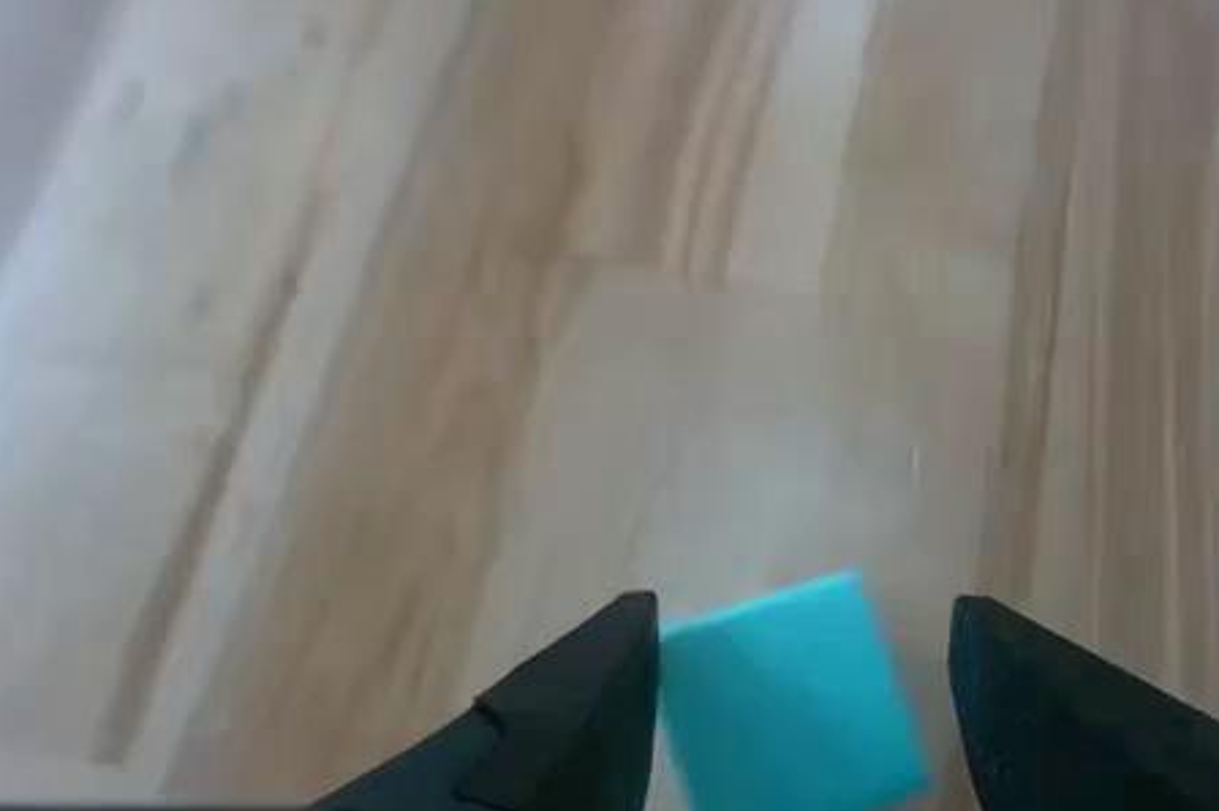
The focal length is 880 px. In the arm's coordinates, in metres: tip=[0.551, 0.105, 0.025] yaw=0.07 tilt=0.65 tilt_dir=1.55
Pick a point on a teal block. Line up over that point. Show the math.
Teal block: at (793, 719)
Where the gripper would land: (814, 644)
Gap right in the picture ≈ -0.003 m
Gap up in the picture ≈ -0.010 m
Picture right, in the arm's axes = (cos(yaw), sin(yaw)) = (cos(0.07), sin(0.07)) = (0.998, 0.070)
Picture up, in the arm's axes = (-sin(yaw), cos(yaw)) = (-0.070, 0.998)
Move = gap right * picture right + gap up * picture up = -0.003 * (0.998, 0.070) + (-0.010) * (-0.070, 0.998) = (-0.002, -0.010) m
Goal = tip + move = (0.551, 0.105) + (-0.002, -0.010) = (0.549, 0.095) m
Length of the move = sqrt((-0.002)^2 + (-0.010)^2) = 0.010 m
Already lined up (within 0.02 m)? 0.010 < 0.02, so yes
